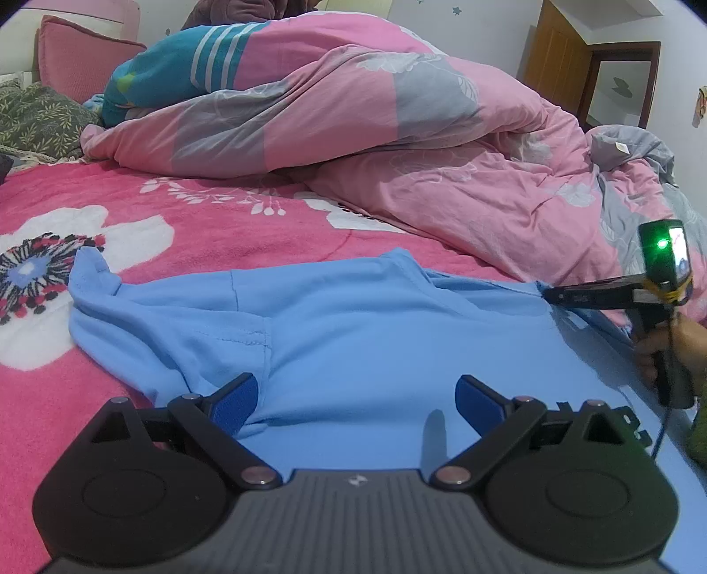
Depth estimate for the surface at (397,375), please.
(1) 27.5 cm
(2) 17.5 cm
Answer: 2
i need the depth for the surface at (497,302)
(1) 84.9 cm
(2) 48.5 cm
(3) 15.9 cm
(4) 27.7 cm
Answer: 4
Can you tell me whether the surface at (173,198) or the surface at (474,205) is closer to the camera?
(1) the surface at (474,205)
(2) the surface at (173,198)
Answer: 2
So how far away from us is the surface at (126,382) in this picture?
(1) 12.2 cm
(2) 22.2 cm
Answer: 1
How far is the surface at (602,340) from where the picture was taken?
(1) 9.5 cm
(2) 16.3 cm
(3) 28.1 cm
(4) 5.5 cm
Answer: 3
